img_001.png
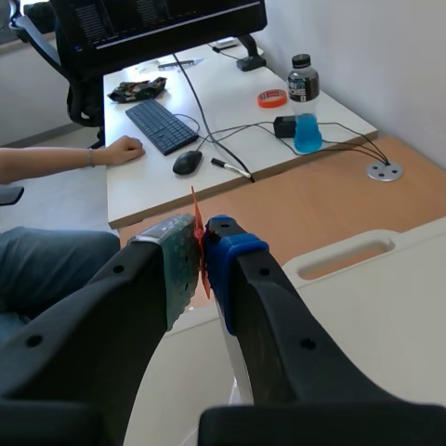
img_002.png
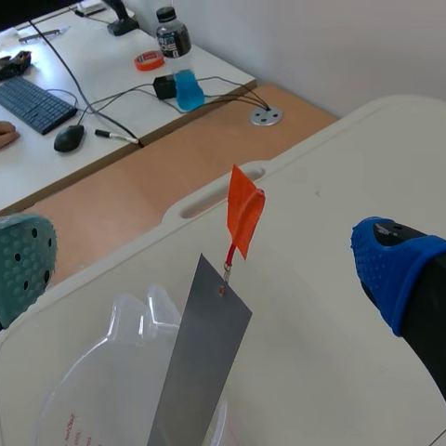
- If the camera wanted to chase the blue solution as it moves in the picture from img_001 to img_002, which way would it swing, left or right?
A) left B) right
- A)
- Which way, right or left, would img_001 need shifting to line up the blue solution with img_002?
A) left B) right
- A)
